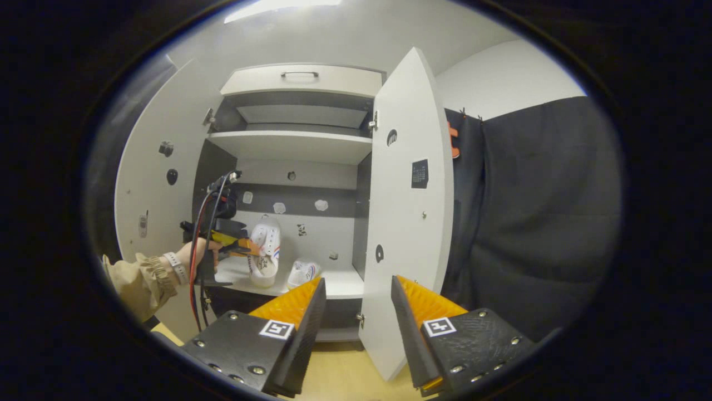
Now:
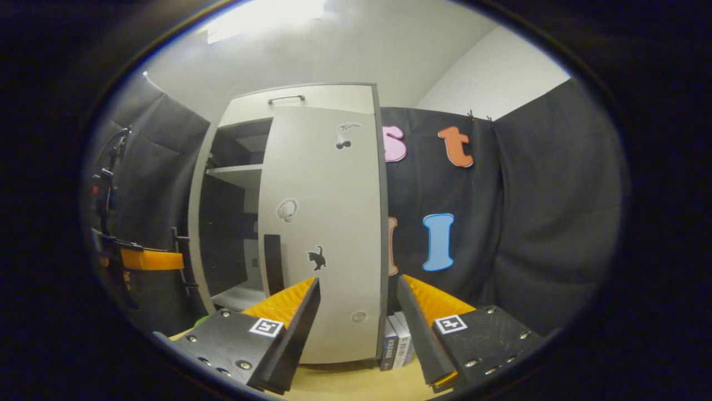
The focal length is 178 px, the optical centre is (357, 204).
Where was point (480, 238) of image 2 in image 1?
[459, 226]
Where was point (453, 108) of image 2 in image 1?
[447, 104]
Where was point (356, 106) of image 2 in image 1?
[366, 90]
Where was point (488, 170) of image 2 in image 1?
[472, 164]
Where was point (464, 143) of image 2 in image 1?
[452, 138]
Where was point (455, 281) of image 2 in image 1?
hidden
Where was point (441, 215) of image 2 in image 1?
hidden
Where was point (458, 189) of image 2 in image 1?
hidden
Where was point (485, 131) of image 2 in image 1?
[474, 128]
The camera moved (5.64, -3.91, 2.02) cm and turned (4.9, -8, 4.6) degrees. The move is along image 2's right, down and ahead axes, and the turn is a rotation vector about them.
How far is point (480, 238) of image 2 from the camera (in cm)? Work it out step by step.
Same point in image 1: (459, 226)
Lens distortion: too large to triangulate
Depth by eye ≈ 73.7 cm
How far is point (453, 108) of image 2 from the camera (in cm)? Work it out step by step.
Same point in image 1: (447, 104)
Lens distortion: too large to triangulate
Depth by eye ≈ 120.7 cm
